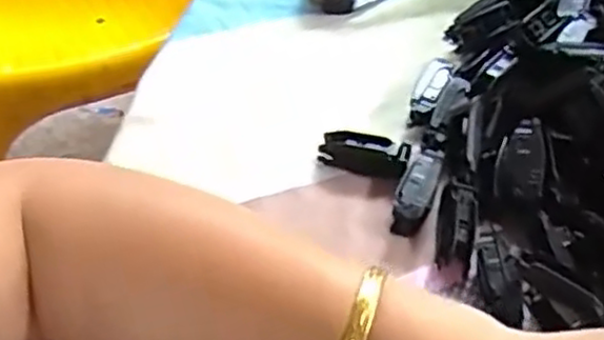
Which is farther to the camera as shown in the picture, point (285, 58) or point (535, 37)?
point (285, 58)

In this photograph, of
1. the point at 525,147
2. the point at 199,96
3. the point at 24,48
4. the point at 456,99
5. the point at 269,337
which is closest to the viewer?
the point at 269,337

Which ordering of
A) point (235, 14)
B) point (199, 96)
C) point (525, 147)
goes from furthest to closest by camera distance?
point (235, 14) → point (199, 96) → point (525, 147)

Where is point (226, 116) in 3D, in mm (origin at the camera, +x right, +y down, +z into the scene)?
(-45, -33, 443)

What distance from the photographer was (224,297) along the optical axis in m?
0.285

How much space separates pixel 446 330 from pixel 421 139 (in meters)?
0.166

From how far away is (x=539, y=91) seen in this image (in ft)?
1.237

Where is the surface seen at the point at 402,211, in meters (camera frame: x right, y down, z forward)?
(0.050, 0.020, 0.354)

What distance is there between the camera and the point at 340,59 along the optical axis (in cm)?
45.9

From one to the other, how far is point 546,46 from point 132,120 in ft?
0.795

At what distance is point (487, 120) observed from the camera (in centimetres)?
38.3

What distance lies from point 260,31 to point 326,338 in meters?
0.253

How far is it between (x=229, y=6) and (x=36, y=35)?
1.035 metres

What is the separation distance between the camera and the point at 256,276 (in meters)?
0.282

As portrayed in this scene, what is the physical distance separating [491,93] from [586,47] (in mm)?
65

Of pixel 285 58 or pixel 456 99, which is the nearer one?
pixel 456 99

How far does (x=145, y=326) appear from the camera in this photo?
292 mm

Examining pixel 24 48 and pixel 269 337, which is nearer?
pixel 269 337

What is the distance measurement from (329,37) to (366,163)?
0.405ft

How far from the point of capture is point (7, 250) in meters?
0.303

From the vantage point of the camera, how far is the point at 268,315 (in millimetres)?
286

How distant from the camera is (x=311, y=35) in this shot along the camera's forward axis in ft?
1.566

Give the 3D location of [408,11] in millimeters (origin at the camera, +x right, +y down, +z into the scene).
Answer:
(73, -108, 490)
